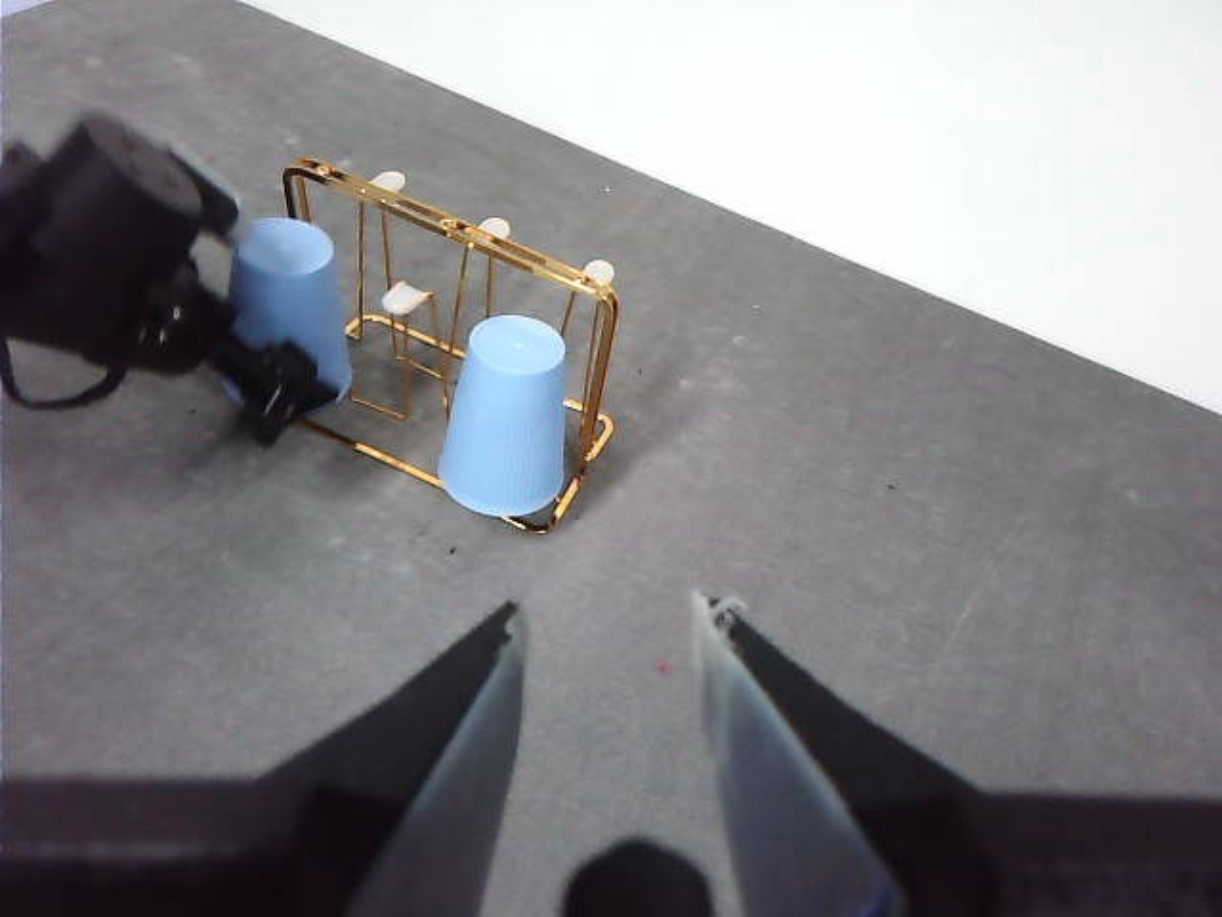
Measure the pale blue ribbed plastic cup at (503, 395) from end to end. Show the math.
Physical size ≈ 12.6 cm
Edge pixels: (499, 515), (507, 316)
Size in pixels = √((507 - 499)² + (515 - 316)²) = 199 px
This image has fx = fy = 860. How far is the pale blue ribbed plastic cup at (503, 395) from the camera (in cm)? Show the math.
Distance from the camera = focal length · physical size / size in pixels = 860 · 12.6 / 199 = 54.5 cm
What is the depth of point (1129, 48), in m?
0.673
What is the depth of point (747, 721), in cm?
10.4
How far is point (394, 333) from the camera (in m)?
0.686
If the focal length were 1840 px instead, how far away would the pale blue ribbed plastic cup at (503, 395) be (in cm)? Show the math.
Distance from the camera = focal length · physical size / size in pixels = 1840 · 12.6 / 199 = 116.5 cm
